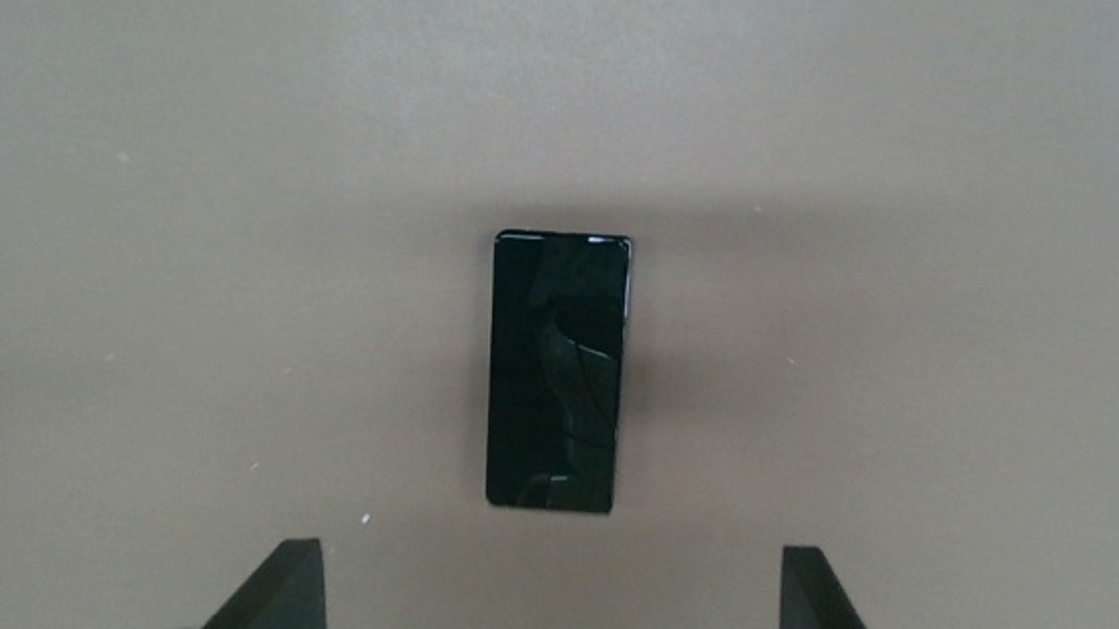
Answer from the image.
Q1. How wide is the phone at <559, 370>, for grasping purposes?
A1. 7.0 cm

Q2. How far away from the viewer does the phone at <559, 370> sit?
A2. 42.0 cm

